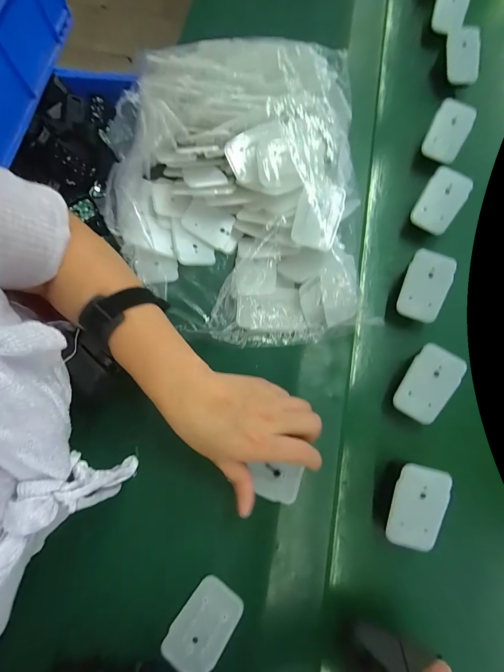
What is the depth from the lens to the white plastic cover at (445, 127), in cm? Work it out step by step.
Edges: (462, 102), (435, 161)
True size parallel to the image plane ≈ 7.8 cm
Size in the image = √((462 - 435)² + (161 - 102)²) = 65 px
Focal length ≈ 300 px
Distance from the camera = focal length · true size / size in the image = 300 · 7.8 / 65 = 36.0 cm
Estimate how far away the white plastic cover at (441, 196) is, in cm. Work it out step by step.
Edges: (458, 172), (423, 230)
True size parallel to the image plane ≈ 7.7 cm
Size in the image = √((458 - 423)² + (230 - 172)²) = 68 px
Distance from the camera = focal length · true size / size in the image = 300 · 7.7 / 68 = 34.0 cm
